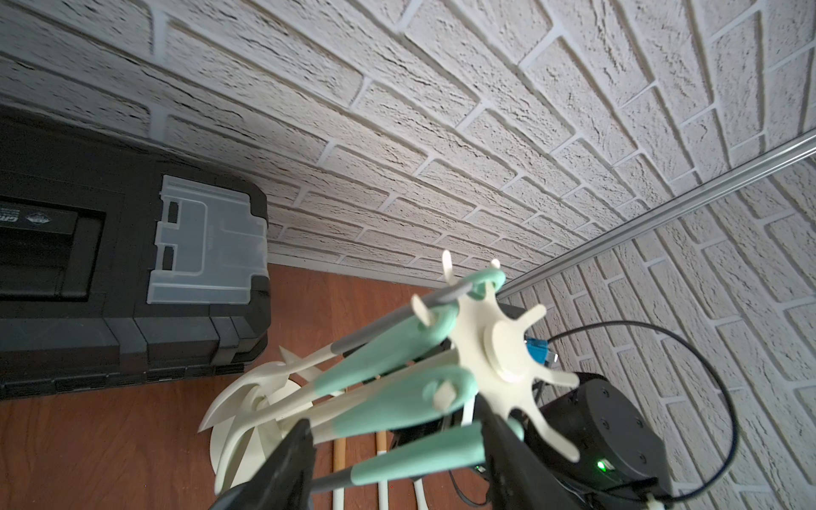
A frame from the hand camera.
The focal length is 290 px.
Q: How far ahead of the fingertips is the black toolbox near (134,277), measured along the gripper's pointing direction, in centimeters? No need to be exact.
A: approx. 15cm
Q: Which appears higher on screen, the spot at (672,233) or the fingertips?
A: the spot at (672,233)
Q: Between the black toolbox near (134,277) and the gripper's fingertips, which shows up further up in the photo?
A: the black toolbox near (134,277)
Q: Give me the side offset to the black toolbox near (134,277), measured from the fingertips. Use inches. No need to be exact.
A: 9in left
